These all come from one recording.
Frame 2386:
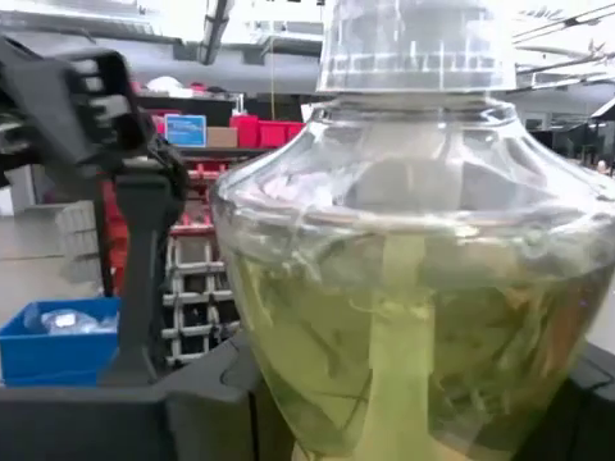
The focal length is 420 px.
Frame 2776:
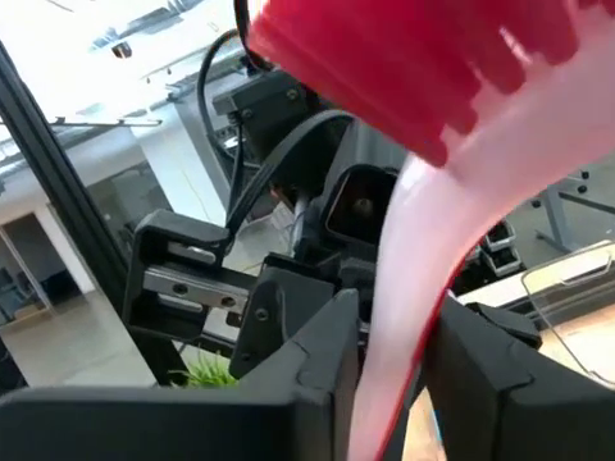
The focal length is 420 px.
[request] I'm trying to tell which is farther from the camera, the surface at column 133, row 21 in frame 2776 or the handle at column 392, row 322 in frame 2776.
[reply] the surface at column 133, row 21 in frame 2776
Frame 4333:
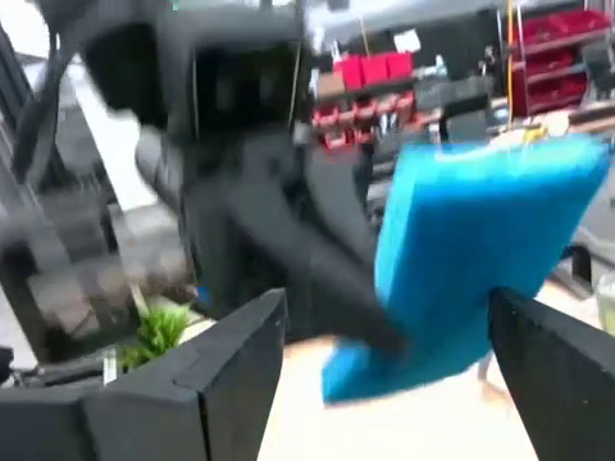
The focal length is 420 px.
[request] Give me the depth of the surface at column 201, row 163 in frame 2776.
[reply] 5.057 metres
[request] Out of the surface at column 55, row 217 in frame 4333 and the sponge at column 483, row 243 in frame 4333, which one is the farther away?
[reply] the surface at column 55, row 217 in frame 4333
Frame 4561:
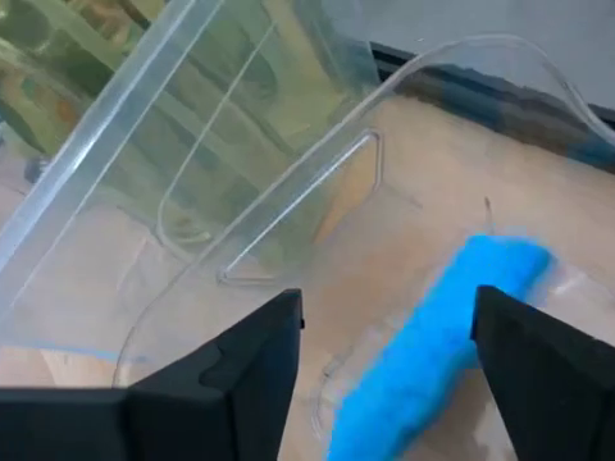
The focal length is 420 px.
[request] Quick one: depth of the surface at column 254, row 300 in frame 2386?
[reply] 0.069 metres
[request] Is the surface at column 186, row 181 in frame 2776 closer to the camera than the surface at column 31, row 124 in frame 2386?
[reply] no
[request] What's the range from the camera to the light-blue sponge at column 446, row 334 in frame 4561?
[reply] 0.173 metres
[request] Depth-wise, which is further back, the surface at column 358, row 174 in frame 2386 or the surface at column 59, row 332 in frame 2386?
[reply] the surface at column 59, row 332 in frame 2386
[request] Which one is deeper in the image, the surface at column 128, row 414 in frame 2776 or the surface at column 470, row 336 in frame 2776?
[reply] the surface at column 470, row 336 in frame 2776
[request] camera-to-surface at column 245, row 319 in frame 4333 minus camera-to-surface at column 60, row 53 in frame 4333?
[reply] -0.110 metres
